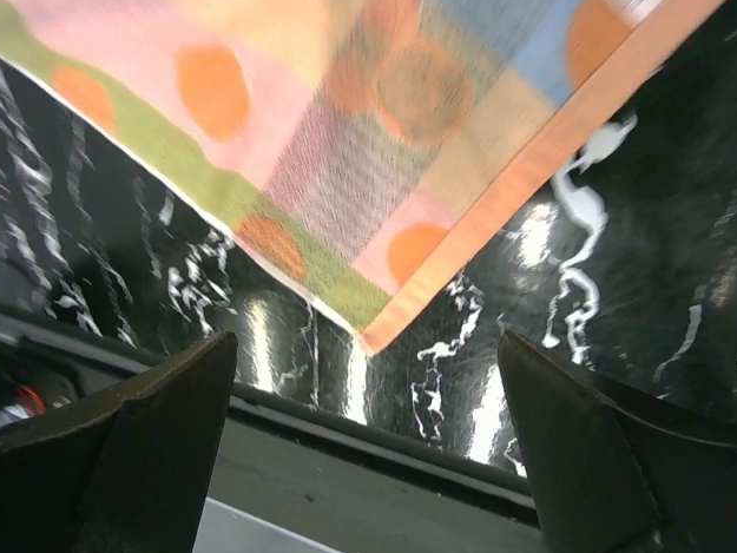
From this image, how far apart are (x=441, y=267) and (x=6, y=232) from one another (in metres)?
0.329

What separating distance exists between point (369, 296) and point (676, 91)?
6.28 inches

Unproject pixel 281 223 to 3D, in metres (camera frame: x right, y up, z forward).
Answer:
(-0.047, 0.028, 0.249)

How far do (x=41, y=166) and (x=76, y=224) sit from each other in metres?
0.040

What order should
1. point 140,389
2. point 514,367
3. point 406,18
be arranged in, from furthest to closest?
point 406,18, point 514,367, point 140,389

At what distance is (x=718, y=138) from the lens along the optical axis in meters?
0.163

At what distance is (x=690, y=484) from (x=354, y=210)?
0.612ft

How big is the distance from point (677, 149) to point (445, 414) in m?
0.181

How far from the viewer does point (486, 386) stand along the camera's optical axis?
0.253 meters

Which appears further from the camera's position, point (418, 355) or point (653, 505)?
point (418, 355)

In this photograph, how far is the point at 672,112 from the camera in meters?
0.164

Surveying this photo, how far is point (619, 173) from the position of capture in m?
0.179

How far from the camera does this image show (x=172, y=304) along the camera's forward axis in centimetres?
31.5

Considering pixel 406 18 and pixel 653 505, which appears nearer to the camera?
pixel 653 505

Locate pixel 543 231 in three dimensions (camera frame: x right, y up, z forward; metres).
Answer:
(0.076, 0.020, 0.201)

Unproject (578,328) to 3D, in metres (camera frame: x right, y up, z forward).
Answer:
(0.100, -0.025, 0.217)

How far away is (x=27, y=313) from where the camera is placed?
39.0 centimetres

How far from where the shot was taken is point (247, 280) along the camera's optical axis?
0.279 metres

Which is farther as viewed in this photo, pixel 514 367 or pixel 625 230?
pixel 625 230

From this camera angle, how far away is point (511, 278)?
21.7cm

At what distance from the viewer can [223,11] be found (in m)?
0.203

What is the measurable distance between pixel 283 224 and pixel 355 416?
0.453 feet

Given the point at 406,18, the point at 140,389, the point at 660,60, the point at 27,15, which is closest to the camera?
the point at 140,389
